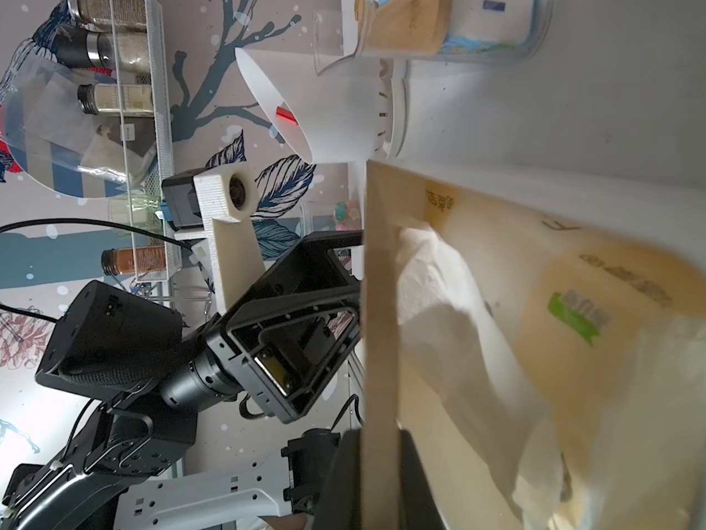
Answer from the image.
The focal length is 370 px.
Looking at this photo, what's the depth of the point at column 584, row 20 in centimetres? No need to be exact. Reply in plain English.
Around 17cm.
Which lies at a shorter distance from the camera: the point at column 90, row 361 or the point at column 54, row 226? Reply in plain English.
Going with the point at column 90, row 361.
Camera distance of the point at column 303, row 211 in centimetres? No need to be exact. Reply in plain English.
64cm or so.
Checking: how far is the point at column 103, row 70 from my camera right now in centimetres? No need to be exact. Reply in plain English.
Approximately 61cm.
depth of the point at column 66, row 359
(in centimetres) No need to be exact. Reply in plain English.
Close to 24cm.
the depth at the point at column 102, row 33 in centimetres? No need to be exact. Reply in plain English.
59cm from the camera.
